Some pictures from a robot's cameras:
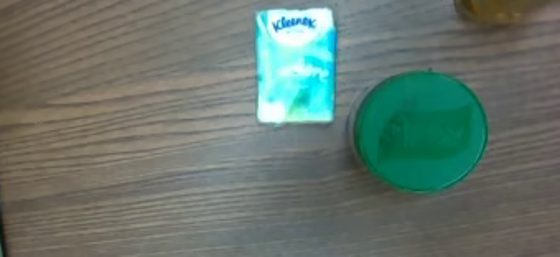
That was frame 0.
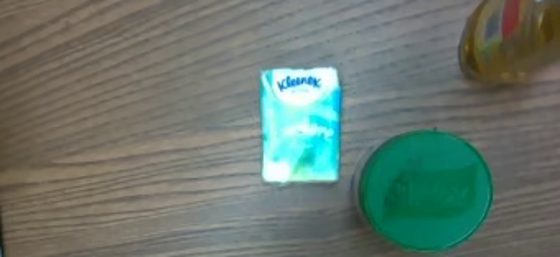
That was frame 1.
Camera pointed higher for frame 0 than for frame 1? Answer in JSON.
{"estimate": "no"}
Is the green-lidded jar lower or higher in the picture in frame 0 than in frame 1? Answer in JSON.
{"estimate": "higher"}
